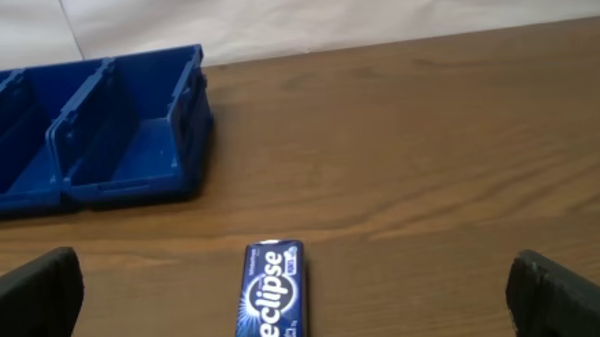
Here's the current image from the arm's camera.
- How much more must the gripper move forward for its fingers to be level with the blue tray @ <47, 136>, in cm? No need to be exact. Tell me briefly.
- 22 centimetres along the approach axis.
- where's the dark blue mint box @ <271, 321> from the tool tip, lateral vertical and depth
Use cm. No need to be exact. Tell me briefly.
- Travel 2 centimetres left, 15 centimetres down and 9 centimetres forward.
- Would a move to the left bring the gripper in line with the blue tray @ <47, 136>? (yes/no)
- Yes
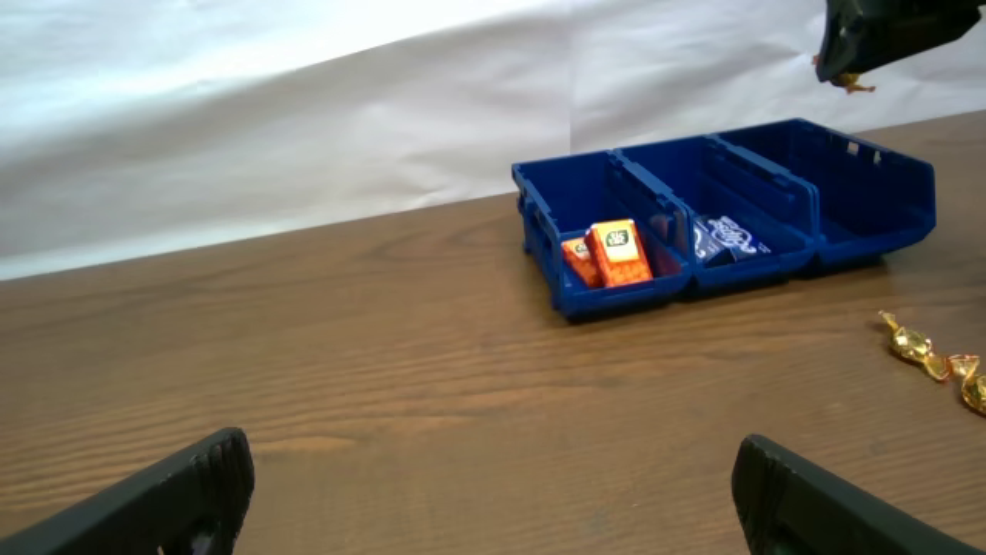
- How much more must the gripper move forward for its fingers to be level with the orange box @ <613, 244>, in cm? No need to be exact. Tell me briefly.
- 30 centimetres along the approach axis.
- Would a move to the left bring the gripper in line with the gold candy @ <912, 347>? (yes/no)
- No
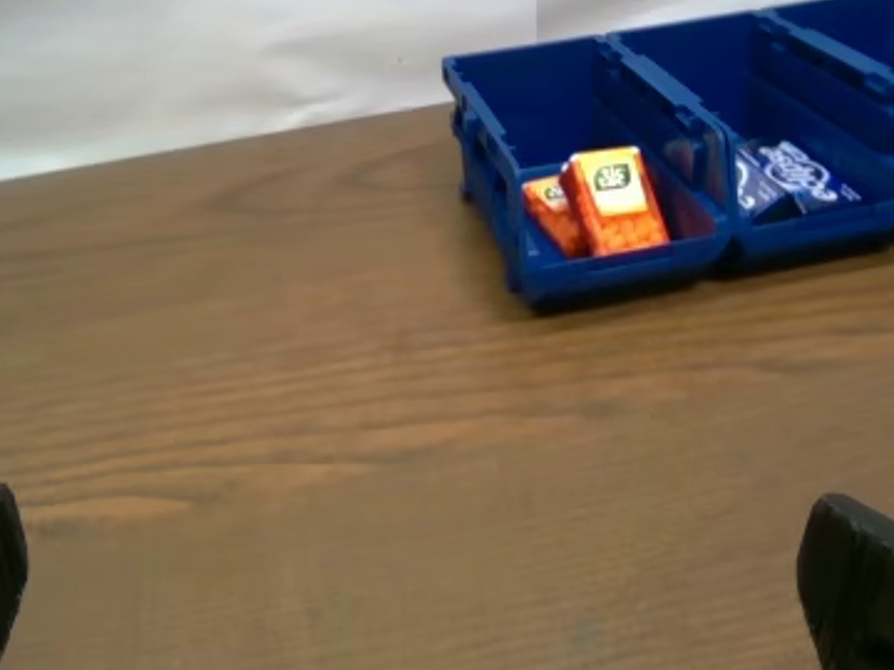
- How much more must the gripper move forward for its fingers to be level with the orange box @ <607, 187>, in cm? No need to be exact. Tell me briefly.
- 30 centimetres along the approach axis.
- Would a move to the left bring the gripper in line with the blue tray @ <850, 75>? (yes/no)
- No
